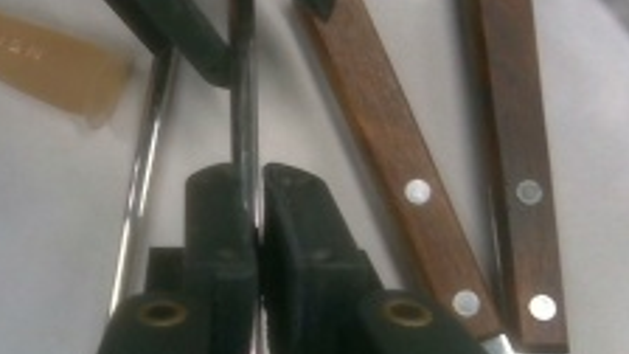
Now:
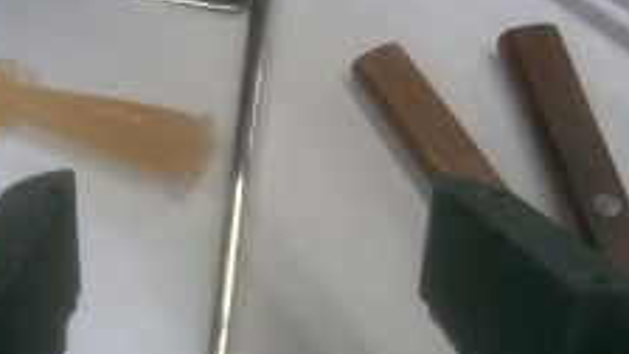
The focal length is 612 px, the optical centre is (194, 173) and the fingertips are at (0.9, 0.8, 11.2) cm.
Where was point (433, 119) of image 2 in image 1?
[370, 72]
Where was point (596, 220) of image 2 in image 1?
[515, 207]
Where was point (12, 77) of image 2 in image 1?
out of view
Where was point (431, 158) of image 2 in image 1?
[360, 121]
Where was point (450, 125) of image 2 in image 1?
[387, 80]
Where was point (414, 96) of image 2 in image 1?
[353, 42]
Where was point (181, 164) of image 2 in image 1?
[86, 101]
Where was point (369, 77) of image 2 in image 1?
[308, 14]
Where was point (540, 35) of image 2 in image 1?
out of view
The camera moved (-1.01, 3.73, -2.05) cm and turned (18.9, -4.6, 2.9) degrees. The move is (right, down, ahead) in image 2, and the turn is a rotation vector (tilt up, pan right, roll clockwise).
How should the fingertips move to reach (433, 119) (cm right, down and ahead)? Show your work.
Match in image 1: (370, 72)
Lens distortion: small
With the camera's turn undone = (370, 72) rotated by (-18.9, 4.6, -2.9) degrees = (424, 265)
Shift in y = 265 - 119 = 146 px
Pixels from centre = 265 - 173 = 92 px
Depth = (focal length * move down - pixels from centre * move ahead) / shift = (612 * 3.73 - 92 * (-2.05)) / 146 = (2282.76 - (-188.6)) / 146 = 2471.36 / 146 = 16.9 cm
Right of the camera = (x - centre x) * depth / focal length = (433 - 194) * 16.9 / 612 = 6.6 cm
Down from the camera = (y - centre y) * depth / focal length = (119 - 173) * 16.9 / 612 = -1.5 cm
Offset = (right, down, depth) - fingertips = (6.6, -1.5, 16.9) - (0.9, 0.8, 11.2) = (5.7, -2.3, 5.7) cm
Would closing now pinch that exact spot? no
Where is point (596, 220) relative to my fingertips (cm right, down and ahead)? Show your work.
Match in image 1: (515, 207)
Lens distortion: small
With the camera's turn undone = (515, 207) rotated by (-18.9, 4.6, -2.9) degrees = (615, 408)
Shift in y = 408 - 220 = 188 px
Pixels from centre = 408 - 173 = 235 px
Depth = (focal length * move down - pixels from centre * move ahead) / shift = (612 * 3.73 - 235 * (-2.05)) / 188 = (2282.76 - (-481.75)) / 188 = 2764.51 / 188 = 14.7 cm
Right of the camera = (x - centre x) * depth / focal length = (596 - 194) * 14.7 / 612 = 9.7 cm
Down from the camera = (y - centre y) * depth / focal length = (220 - 173) * 14.7 / 612 = 1.1 cm
Offset = (right, down, depth) - fingertips = (9.7, 1.1, 14.7) - (0.9, 0.8, 11.2) = (8.8, 0.3, 3.5) cm
Would closing now pinch that exact spot? no
